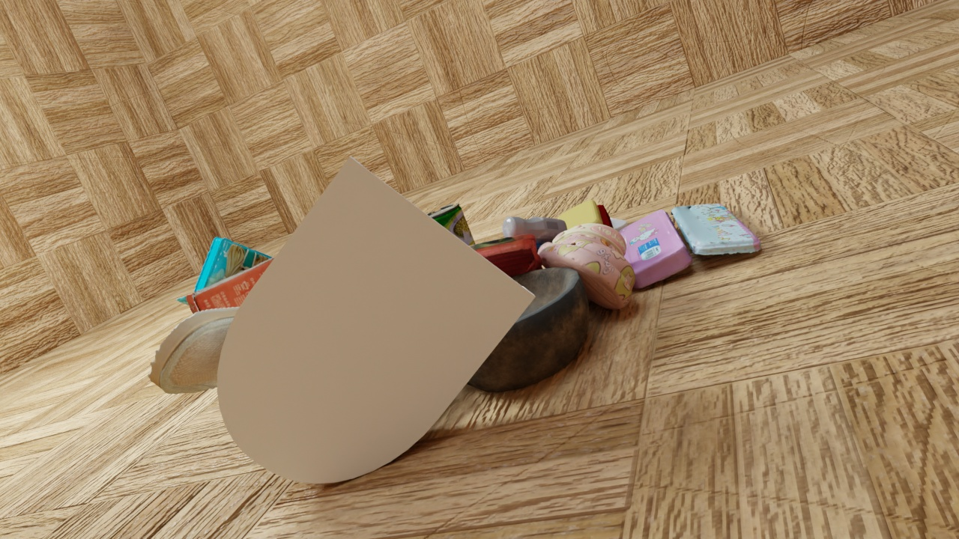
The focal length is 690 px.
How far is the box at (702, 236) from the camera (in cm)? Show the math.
Edge pixels: (626, 259), (741, 222)
Real span across the view ≈ 14.8 cm
Span in the image = sqrt((741 - 626)^2 + (259 - 222)^2) = 121 px
Depth = focal length * real span / span in the image = 690 * 14.8 / 121 = 84.4 cm
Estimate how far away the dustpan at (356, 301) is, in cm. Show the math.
Edge pixels: (439, 223), (257, 464)
Real span across the view ≈ 26.4 cm
Span in the image = sqrt((439 - 257)^2 + (464 - 223)^2) = 302 px
Depth = focal length * real span / span in the image = 690 * 26.4 / 302 = 60.3 cm
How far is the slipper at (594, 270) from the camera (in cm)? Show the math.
Edge pixels: (543, 243), (625, 306)
Real span across the view ≈ 11.7 cm
Span in the image = sqrt((625 - 543)^2 + (306 - 243)^2) = 103 px
Depth = focal length * real span / span in the image = 690 * 11.7 / 103 = 78.4 cm
